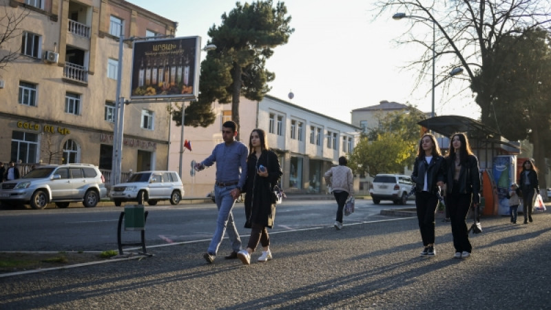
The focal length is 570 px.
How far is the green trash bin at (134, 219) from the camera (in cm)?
783.6
